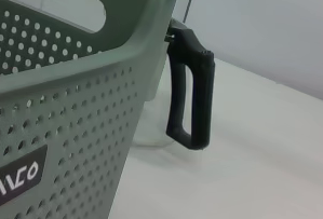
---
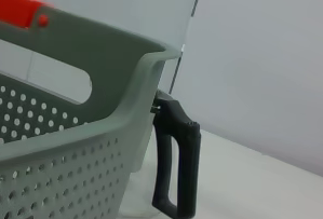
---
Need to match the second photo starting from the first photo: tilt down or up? Up.
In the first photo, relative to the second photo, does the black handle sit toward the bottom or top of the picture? Top.
